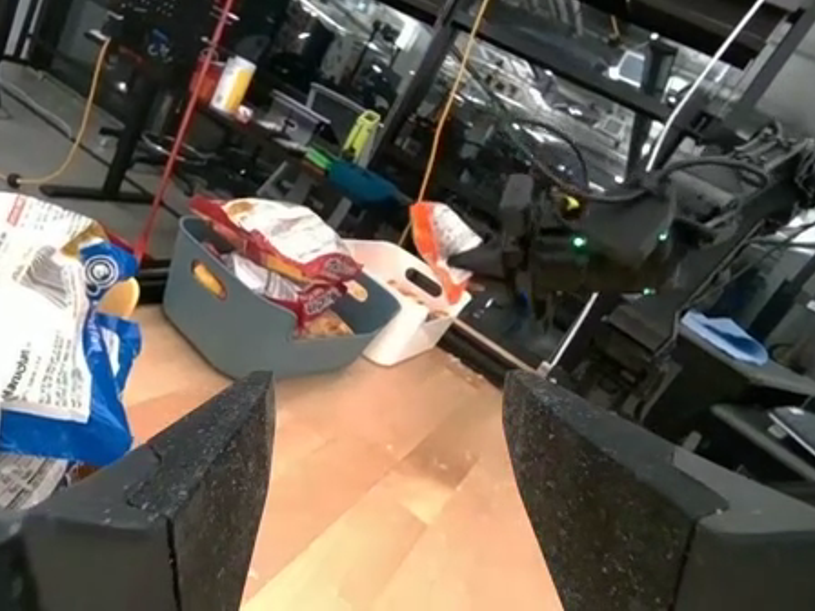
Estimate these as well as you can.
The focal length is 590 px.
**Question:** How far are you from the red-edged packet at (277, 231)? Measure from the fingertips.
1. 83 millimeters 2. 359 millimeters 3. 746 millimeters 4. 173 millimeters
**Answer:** 2. 359 millimeters

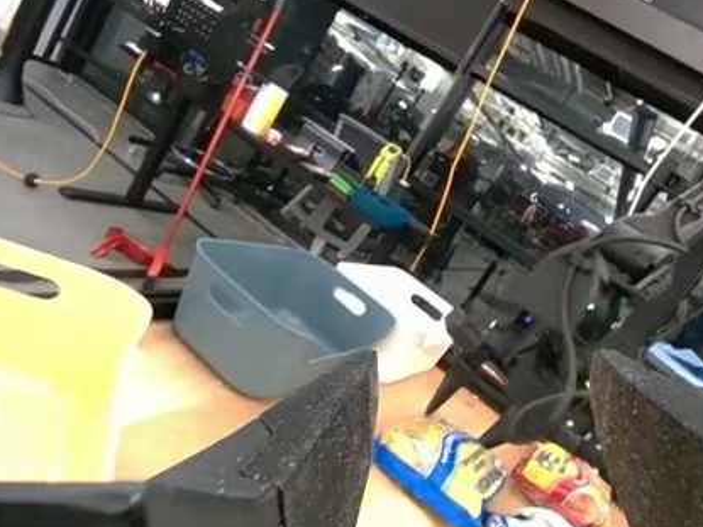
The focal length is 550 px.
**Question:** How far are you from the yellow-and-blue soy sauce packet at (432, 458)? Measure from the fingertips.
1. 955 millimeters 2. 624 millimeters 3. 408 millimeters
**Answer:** 3. 408 millimeters

